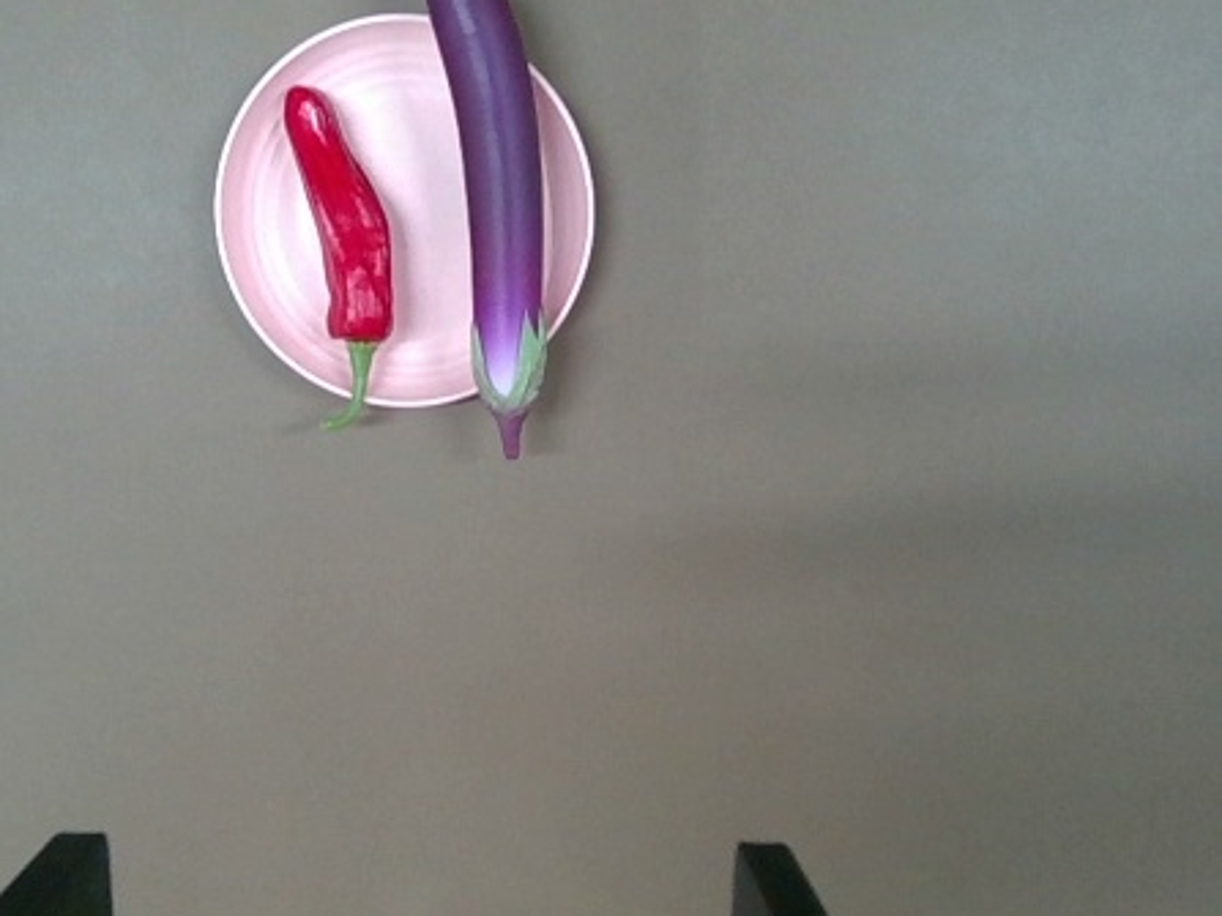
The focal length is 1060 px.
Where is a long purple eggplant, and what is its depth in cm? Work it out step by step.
Position in the image: (477, 34)
Edges: (467, 196), (540, 186)
Size in the image = √((540 − 467)² + (196 − 186)²) = 74 px
Physical size ≈ 3.5 cm
Depth = focal length × physical size ÷ size in the image = 1060 × 3.5 ÷ 74 = 50.1 cm
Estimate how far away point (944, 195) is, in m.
0.559
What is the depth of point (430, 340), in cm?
58.0
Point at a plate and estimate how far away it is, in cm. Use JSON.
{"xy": [375, 66], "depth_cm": 54.6}
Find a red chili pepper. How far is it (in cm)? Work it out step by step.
Position in the image: (337, 190)
Edges: (327, 96), (364, 391)
Size in the image = √((364 − 327)² + (391 − 96)²) = 297 px
Physical size ≈ 15.1 cm
Depth = focal length × physical size ÷ size in the image = 1060 × 15.1 ÷ 297 = 53.9 cm
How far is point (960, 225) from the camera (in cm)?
56.2
